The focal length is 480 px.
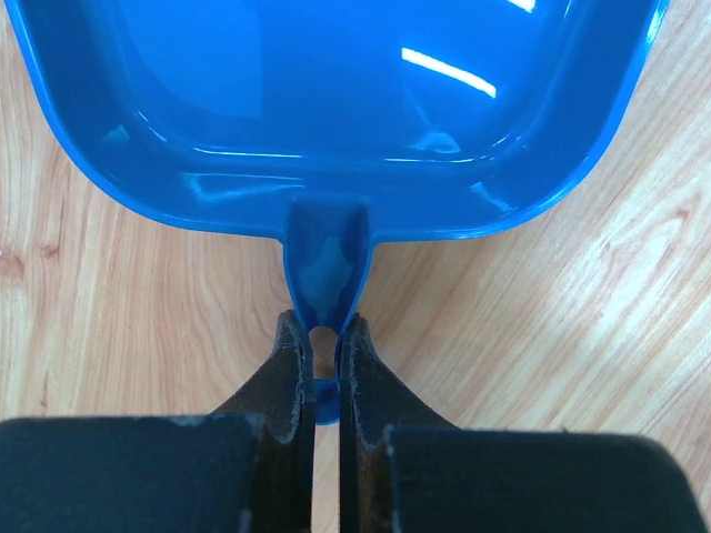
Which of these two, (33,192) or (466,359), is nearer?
(466,359)

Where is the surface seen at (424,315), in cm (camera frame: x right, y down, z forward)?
(2.1, 1.5, 14.6)

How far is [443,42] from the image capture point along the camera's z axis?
4.71 inches

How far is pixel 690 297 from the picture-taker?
12.5cm

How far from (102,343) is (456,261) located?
0.14 m

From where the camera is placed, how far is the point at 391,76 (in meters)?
0.12

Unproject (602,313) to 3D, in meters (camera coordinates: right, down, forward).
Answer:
(0.067, 0.013, 0.132)

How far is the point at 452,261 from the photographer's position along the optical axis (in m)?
0.14

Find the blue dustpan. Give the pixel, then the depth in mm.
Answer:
[332, 100], 130 mm

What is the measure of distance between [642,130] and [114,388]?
0.20 metres

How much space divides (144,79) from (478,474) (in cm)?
14.1

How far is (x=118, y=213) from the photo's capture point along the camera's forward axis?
16.3cm

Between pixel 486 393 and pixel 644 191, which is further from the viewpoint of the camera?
pixel 486 393

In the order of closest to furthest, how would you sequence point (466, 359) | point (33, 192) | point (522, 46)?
point (522, 46)
point (466, 359)
point (33, 192)

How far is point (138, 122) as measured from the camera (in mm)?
136

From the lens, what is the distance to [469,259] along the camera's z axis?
137mm

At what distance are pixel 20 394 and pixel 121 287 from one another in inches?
3.52

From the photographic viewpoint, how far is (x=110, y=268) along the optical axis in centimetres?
17.1
